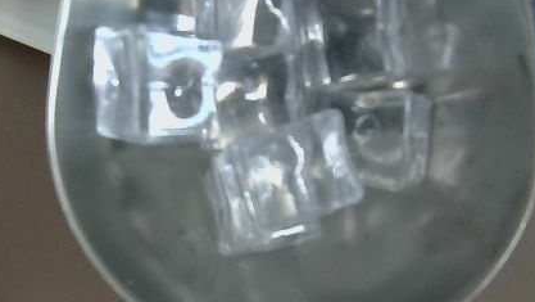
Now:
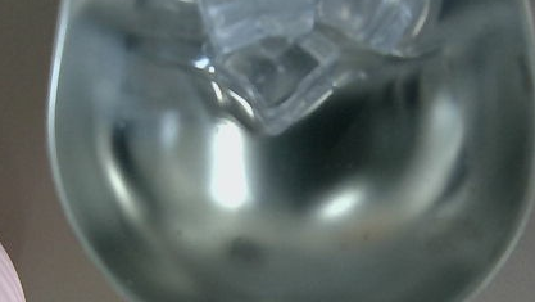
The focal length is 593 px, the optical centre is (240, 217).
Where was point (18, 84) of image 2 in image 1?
[1, 253]
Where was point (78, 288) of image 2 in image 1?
out of view
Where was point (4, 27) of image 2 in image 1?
out of view
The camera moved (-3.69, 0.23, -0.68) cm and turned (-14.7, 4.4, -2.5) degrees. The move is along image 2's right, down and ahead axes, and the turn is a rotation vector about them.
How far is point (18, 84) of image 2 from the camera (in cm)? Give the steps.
In image 1: (1, 253)
Lens distortion: small
With the camera's turn undone = (1, 253) rotated by (14.7, -4.4, 2.5) degrees = (-57, 86)
Disparity in x = -57 - 18 = -75 px
Pixels from centre = -57 - 240 = -297 px
Depth = (focal length · move right - pixels from centre · move ahead) / disparity = (593 · (-3.69) - (-297) · (-0.68)) / (-75) = (-2188.17 - 201.96) / (-75) = -2390.13 / (-75) = 31.9 cm
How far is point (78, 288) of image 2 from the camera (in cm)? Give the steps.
In image 1: out of view, so can't triangulate
Estimated depth ≈ 38.9 cm
